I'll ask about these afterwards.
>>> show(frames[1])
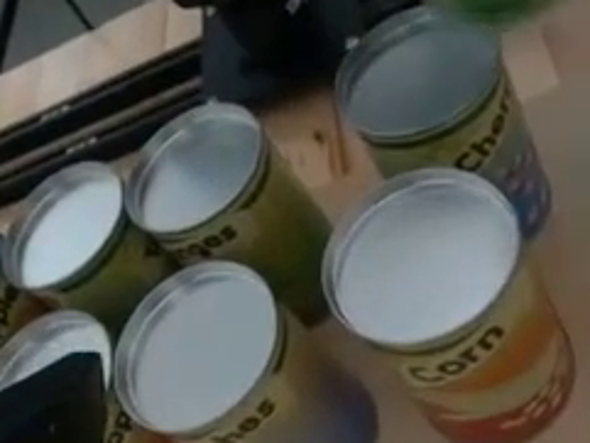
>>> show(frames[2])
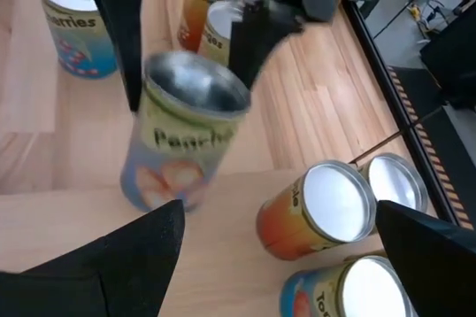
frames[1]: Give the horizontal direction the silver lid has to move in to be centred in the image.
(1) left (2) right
(2)
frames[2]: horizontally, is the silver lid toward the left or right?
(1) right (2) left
(1)
